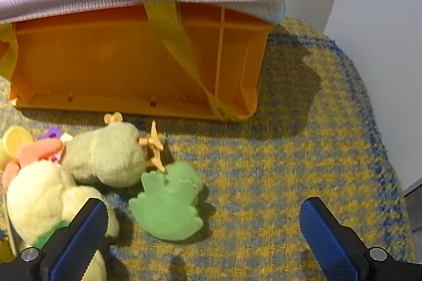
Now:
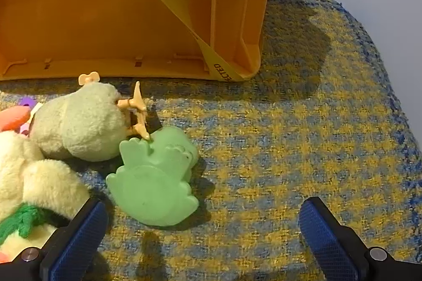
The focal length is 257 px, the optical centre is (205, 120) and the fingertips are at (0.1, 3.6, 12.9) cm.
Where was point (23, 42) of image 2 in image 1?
[49, 76]
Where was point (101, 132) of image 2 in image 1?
[127, 166]
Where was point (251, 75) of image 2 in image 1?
[248, 116]
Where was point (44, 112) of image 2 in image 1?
[75, 145]
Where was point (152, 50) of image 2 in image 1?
[165, 92]
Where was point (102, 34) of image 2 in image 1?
[122, 77]
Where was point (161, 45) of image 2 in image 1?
[172, 89]
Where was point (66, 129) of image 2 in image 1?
[98, 162]
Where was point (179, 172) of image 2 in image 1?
[189, 199]
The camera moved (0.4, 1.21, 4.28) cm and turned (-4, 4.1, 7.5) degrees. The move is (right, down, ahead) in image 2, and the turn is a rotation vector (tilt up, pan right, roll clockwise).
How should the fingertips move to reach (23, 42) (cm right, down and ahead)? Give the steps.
In image 1: (49, 76)
Lens distortion: too large to triangulate
Depth ≈ 18.2 cm
Right of the camera ≈ -16.6 cm
Down from the camera ≈ -7.1 cm
Offset = (right, down, depth) - fingertips = (-16.6, -7.1, 18.2) - (0.1, 3.6, 12.9) = (-16.7, -10.7, 5.3) cm
Would the fingertips close on that exact spot? no
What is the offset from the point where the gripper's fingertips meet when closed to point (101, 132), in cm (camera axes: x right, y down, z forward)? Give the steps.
In image 1: (127, 166)
Lens distortion: too large to triangulate
Depth ≈ 13.5 cm
Right of the camera ≈ -5.9 cm
Down from the camera ≈ 0.7 cm
Offset = (right, down, depth) - fingertips = (-5.9, 0.7, 13.5) - (0.1, 3.6, 12.9) = (-6.0, -2.9, 0.6) cm
Would the fingertips close on that exact spot? no
